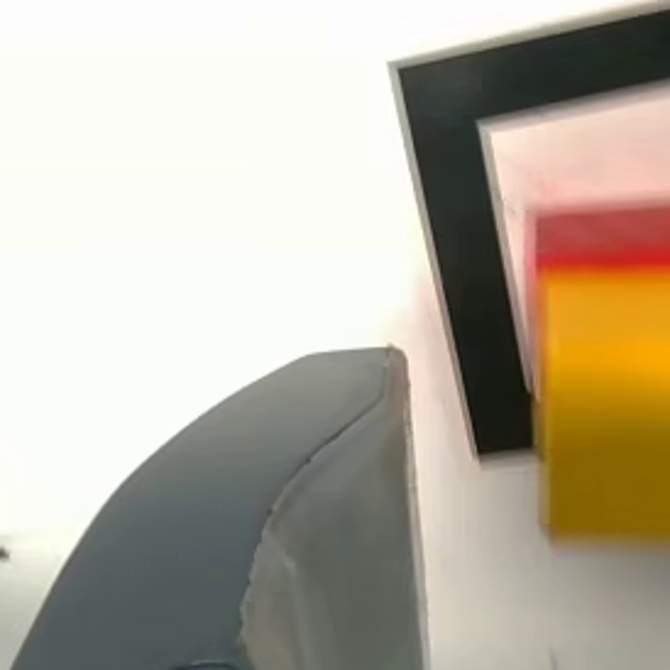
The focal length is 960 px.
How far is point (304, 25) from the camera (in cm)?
21.6
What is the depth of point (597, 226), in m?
0.21
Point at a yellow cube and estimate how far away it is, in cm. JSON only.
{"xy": [663, 399], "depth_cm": 16.4}
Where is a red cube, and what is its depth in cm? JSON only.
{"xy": [627, 240], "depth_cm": 20.3}
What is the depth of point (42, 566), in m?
0.30
